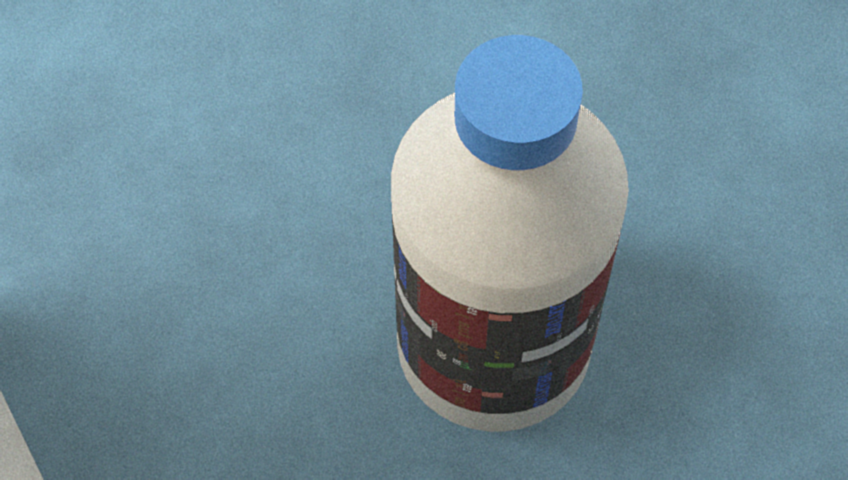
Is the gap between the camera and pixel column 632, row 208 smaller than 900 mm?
Yes.

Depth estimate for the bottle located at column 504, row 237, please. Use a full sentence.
Seen from the camera, the bottle located at column 504, row 237 lies at a depth of 384 mm.

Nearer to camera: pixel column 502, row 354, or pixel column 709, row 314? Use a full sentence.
Of pixel column 502, row 354 and pixel column 709, row 314, the shallower in depth is pixel column 502, row 354.

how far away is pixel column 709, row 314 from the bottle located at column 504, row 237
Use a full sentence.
The 3D distance between the bottle located at column 504, row 237 and pixel column 709, row 314 comes to 139 mm.

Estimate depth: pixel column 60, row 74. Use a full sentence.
The z-distance from the camera to pixel column 60, row 74 is 544 mm.

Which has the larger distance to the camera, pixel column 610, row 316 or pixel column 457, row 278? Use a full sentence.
Comparing pixel column 610, row 316 with pixel column 457, row 278, the object at greater depth is pixel column 610, row 316.

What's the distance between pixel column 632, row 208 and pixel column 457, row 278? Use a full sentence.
The straight-line distance between pixel column 632, row 208 and pixel column 457, row 278 is 140 mm.

